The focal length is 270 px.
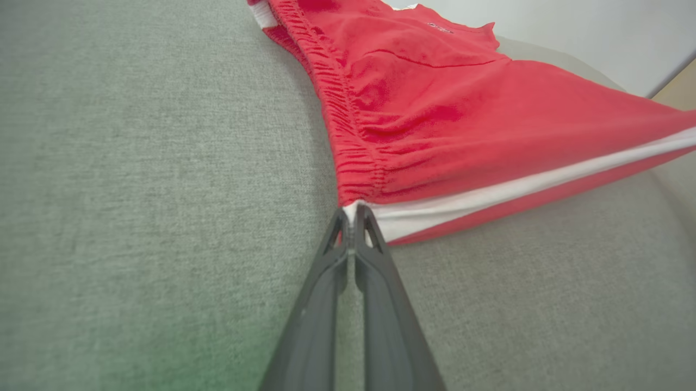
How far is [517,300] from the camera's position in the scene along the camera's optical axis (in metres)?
0.134

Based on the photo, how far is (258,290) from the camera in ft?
0.343

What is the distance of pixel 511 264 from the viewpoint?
14.4 centimetres

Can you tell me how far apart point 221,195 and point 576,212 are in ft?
0.741

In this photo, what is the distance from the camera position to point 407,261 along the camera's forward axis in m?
0.127

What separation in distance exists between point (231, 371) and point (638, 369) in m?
0.206

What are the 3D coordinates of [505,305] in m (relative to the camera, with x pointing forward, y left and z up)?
(0.131, -0.079, -0.049)

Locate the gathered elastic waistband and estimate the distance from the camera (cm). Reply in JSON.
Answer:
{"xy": [348, 136], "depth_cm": 14.1}

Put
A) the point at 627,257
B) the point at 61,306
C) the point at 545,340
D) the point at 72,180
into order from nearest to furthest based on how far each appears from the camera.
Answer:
the point at 61,306 → the point at 72,180 → the point at 545,340 → the point at 627,257

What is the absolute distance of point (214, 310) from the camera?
0.320ft

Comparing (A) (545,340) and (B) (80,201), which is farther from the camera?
(A) (545,340)

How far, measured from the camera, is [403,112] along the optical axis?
0.555 ft

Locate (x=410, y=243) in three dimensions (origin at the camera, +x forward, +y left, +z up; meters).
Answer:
(0.133, -0.031, -0.017)

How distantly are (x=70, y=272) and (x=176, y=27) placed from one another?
18.3 centimetres

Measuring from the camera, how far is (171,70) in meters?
0.155

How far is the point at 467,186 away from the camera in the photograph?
0.141 metres

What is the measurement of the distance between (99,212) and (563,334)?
22.3 cm
